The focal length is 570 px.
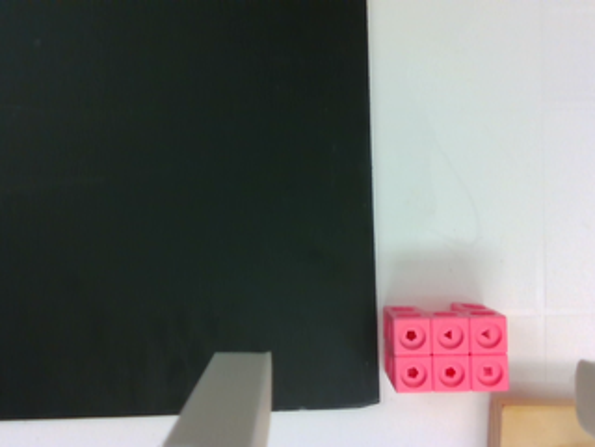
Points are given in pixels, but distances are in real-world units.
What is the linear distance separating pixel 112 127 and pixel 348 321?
18.6 centimetres

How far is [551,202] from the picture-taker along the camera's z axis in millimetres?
352

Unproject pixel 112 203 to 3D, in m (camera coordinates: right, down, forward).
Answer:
(-0.114, -0.011, 0.349)

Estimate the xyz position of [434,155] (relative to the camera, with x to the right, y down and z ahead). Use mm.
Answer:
(83, -41, 351)

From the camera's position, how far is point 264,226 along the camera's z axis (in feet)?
1.150

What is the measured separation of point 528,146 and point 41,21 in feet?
0.999

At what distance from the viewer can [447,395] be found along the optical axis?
1.164 ft

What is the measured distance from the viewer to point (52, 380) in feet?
1.156

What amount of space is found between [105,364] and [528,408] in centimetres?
25.9

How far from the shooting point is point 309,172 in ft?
1.145

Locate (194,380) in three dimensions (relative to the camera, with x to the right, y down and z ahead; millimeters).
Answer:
(-65, 98, 354)

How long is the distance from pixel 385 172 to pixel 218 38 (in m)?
0.130

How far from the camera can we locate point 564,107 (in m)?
0.350

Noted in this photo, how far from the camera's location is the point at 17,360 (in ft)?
1.155

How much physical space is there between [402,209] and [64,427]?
249mm

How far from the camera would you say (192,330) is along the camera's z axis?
0.352 metres

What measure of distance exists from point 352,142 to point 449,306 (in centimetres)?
11.8

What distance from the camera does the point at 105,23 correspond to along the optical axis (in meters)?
0.345
